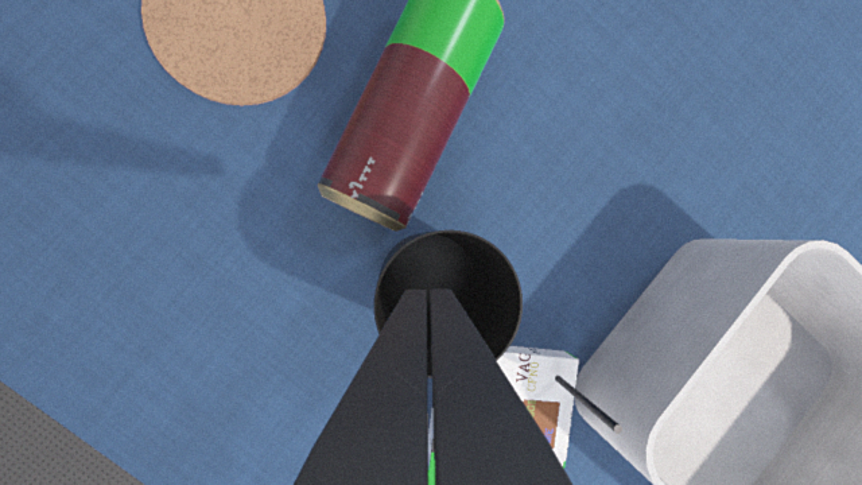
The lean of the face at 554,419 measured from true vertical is 90°.
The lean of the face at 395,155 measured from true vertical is 78°.
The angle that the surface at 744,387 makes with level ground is 0°.
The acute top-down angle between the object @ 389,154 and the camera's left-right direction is 64°.
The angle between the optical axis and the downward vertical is 6°.
